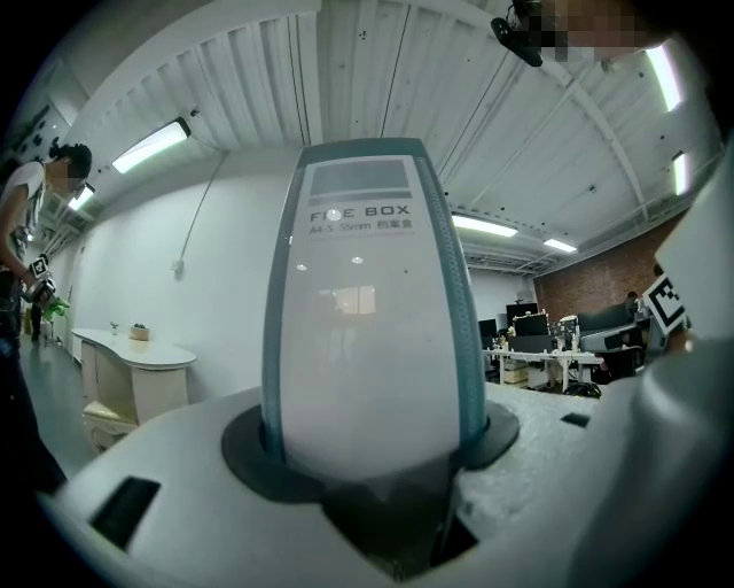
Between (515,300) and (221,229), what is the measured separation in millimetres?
6084

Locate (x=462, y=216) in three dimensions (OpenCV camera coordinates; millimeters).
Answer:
(1056, -849, 1712)

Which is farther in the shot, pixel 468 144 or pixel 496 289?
pixel 496 289

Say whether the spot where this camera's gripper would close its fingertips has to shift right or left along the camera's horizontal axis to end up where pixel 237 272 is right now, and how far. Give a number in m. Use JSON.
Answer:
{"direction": "left", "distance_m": 0.819}

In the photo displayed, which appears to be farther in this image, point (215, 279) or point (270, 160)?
point (270, 160)

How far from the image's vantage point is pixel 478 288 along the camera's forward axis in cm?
391.2

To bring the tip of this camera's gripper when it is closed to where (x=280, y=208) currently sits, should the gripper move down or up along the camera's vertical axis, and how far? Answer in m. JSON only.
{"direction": "up", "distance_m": 0.632}

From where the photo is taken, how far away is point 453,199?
198.6 cm

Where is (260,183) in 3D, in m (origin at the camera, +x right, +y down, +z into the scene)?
(-0.830, -0.841, 1.078)

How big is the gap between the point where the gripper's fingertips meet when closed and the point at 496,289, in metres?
5.154

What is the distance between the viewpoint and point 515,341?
2100mm

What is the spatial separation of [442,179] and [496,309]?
370.7cm

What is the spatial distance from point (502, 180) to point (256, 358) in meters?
2.919

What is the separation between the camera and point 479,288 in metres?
3.917

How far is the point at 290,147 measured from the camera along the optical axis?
119.4 centimetres

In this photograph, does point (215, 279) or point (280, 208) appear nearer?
point (215, 279)

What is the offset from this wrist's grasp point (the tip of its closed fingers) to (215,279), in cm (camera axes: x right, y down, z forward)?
(-98.8, -13.3, 78.0)

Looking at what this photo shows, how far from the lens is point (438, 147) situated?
1304 mm

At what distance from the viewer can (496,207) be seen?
6.661ft

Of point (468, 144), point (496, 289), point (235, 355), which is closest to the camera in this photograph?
point (235, 355)

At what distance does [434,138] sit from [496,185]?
1071 millimetres

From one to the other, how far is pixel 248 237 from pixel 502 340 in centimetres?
370.4

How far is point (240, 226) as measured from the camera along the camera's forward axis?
3.231 ft

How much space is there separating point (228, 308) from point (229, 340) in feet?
0.629

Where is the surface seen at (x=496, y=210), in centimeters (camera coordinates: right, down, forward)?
(190.6, -121.9, 210.6)

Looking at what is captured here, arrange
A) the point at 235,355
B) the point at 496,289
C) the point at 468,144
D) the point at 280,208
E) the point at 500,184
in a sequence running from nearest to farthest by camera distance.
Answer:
1. the point at 235,355
2. the point at 280,208
3. the point at 468,144
4. the point at 500,184
5. the point at 496,289

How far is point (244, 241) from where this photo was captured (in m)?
0.969
